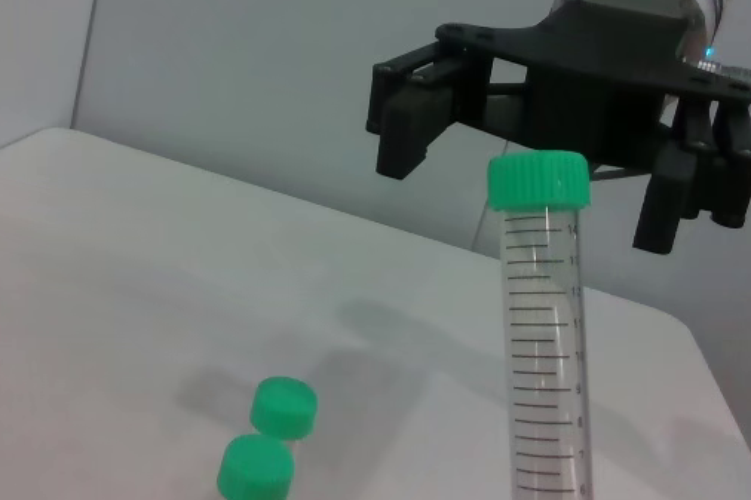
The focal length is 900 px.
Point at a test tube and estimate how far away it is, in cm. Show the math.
Pixel: (256, 475)
Edges: (220, 470), (293, 470)
Apparent size = 293 - 220 = 73 px
Real size: about 1.9 cm
Distance from the camera = focal length * real size / apparent size = 900 * 1.9 / 73 = 23.4 cm
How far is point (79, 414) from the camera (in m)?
0.429
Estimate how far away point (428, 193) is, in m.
0.809
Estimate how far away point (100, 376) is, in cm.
46.2
